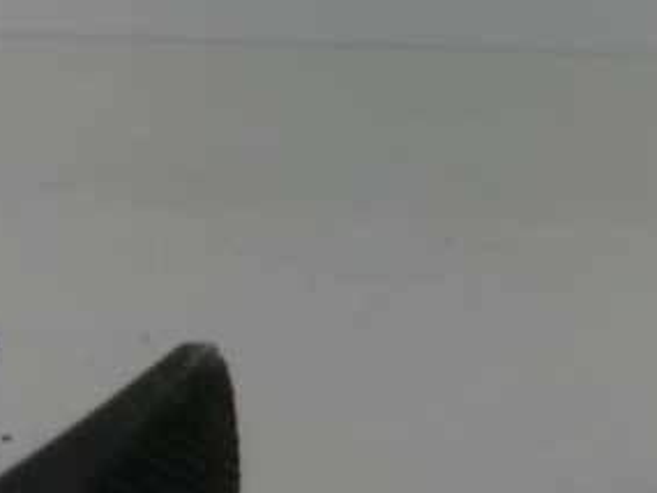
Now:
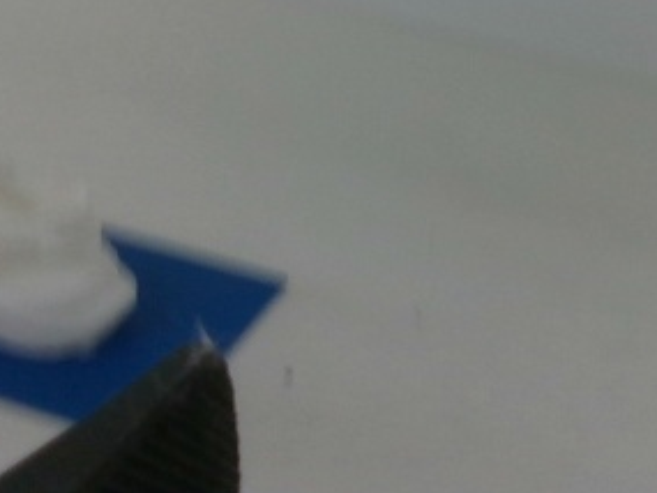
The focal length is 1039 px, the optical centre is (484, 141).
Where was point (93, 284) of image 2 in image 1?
out of view
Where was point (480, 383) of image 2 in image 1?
hidden
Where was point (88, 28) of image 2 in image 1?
out of view
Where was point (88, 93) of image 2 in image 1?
out of view
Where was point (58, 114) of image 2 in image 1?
out of view
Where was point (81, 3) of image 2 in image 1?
out of view
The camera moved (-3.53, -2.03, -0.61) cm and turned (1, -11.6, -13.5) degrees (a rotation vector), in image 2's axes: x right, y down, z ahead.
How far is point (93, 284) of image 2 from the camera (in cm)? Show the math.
In image 1: out of view, so can't triangulate
Estimated depth: about 36.6 cm
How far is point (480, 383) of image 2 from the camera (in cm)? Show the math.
In image 1: hidden, so can't triangulate
Estimated depth: about 39.2 cm
